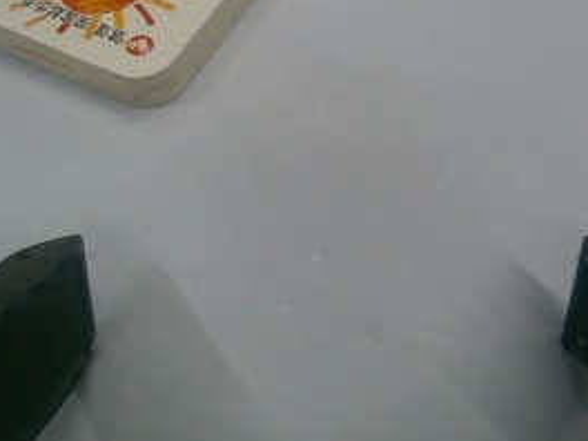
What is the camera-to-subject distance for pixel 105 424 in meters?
0.088

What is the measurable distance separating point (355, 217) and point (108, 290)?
0.181 ft

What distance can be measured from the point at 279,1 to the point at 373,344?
101mm

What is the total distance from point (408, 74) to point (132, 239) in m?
0.081

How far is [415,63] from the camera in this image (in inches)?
5.10

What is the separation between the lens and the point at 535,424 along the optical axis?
0.089 m

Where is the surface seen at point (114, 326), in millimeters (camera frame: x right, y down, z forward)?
(-36, 21, 96)

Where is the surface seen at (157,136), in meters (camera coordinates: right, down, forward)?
(-0.033, -0.020, 0.117)

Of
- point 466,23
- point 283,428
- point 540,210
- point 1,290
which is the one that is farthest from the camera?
point 466,23

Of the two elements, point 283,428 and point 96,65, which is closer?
point 283,428

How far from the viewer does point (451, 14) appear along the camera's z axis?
0.138 m

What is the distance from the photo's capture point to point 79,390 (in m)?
0.090

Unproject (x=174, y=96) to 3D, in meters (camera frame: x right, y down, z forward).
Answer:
(-0.030, -0.031, 0.122)

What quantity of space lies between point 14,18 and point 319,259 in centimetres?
9.7

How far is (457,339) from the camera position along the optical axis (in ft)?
0.316

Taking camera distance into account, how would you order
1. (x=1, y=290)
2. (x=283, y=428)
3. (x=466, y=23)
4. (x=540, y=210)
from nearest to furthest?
(x=1, y=290) < (x=283, y=428) < (x=540, y=210) < (x=466, y=23)

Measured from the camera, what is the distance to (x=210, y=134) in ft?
0.387

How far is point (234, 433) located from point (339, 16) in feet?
0.364

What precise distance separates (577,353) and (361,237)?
4.6 cm

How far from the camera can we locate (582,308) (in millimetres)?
80

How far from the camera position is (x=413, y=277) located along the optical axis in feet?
0.335

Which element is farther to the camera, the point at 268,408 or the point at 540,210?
the point at 540,210

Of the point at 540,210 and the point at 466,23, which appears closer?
the point at 540,210
